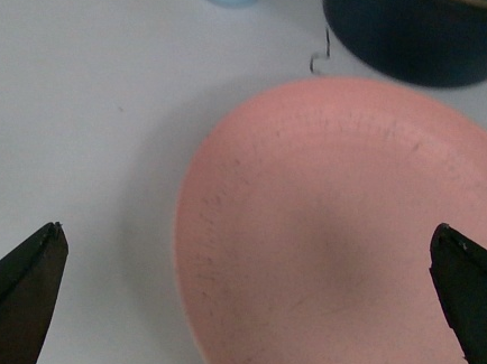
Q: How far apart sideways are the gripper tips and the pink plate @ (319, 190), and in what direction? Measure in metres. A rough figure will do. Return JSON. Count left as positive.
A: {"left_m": -0.07}
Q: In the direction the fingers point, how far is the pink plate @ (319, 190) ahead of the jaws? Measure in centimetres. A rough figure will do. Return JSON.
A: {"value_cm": 15}
